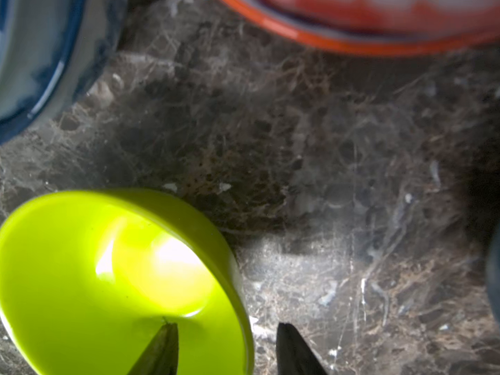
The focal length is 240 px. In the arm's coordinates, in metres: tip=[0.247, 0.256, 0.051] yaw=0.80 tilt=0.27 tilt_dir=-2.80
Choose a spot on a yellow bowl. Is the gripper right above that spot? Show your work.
Yellow bowl: at (107, 263)
Going straight down, the gripper lands at: (242, 270)
Error right in the picture ≈ -0.078 m
Error up in the picture ≈ 0.000 m
Picture right, in the arm's axes = (cos(yaw), sin(yaw)) = (cos(0.80), sin(0.80)) = (0.697, 0.717)
Picture up, in the arm's axes = (-sin(yaw), cos(yaw)) = (-0.717, 0.697)
Move = error right * picture right + error up * picture up = -0.078 * (0.697, 0.717) + 0.000 * (-0.717, 0.697) = (-0.054, -0.056) m
Target = tip + move = (0.247, 0.256) + (-0.054, -0.056) = (0.193, 0.200) m
Length of the move = sqrt((-0.054)^2 + (-0.056)^2) = 0.078 m
Lined up (within 0.02 m)? 0.078 >= 0.02, so no
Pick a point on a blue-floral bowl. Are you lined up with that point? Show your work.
Blue-floral bowl: at (10, 63)
Going straight down, the gripper lands at: (242, 270)
Error right in the picture ≈ -0.042 m
Error up in the picture ≈ 0.089 m
Picture right, in the arm's axes = (cos(yaw), sin(yaw)) = (cos(0.80), sin(0.80)) = (0.697, 0.717)
Picture up, in the arm's axes = (-sin(yaw), cos(yaw)) = (-0.717, 0.697)
Move = error right * picture right + error up * picture up = -0.042 * (0.697, 0.717) + 0.089 * (-0.717, 0.697) = (-0.093, 0.032) m
Target = tip + move = (0.247, 0.256) + (-0.093, 0.032) = (0.154, 0.288) m
Length of the move = sqrt((-0.093)^2 + 0.032^2) = 0.098 m
Lined up (within 0.02 m)? 0.098 >= 0.02, so no
